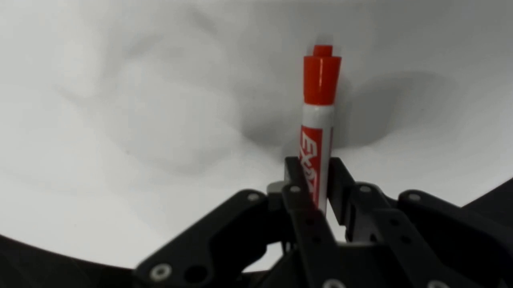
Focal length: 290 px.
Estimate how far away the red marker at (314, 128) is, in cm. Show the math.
Actual size ≈ 1.6 cm
Endpoints: (301, 127), (332, 130)
Apparent size = √((332 − 301)² + (130 − 127)²) = 31 px
Distance from the camera = focal length × actual size / apparent size = 290 × 1.6 / 31 = 15.0 cm
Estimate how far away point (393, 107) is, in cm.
17.1
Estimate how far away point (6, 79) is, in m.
0.174
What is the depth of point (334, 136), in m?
0.181
